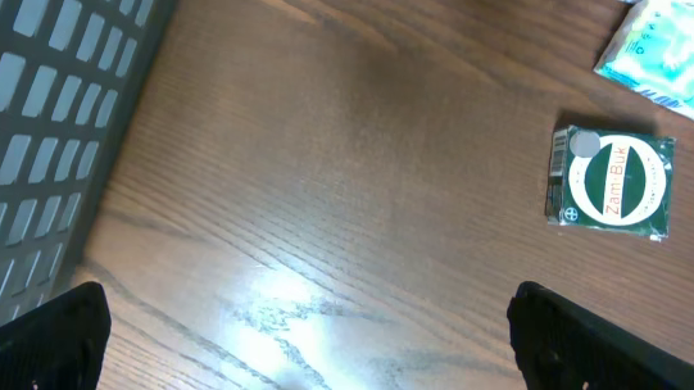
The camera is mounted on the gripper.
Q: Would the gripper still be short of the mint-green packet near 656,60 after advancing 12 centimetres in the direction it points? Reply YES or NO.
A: YES.
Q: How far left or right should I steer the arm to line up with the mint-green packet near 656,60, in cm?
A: Approximately 21.6 centimetres to the right.
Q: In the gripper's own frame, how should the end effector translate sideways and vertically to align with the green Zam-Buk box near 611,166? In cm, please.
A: Shift 19.1 centimetres to the right and 4.4 centimetres down.
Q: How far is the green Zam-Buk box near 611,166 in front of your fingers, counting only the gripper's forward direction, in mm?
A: That'd be 158 millimetres.
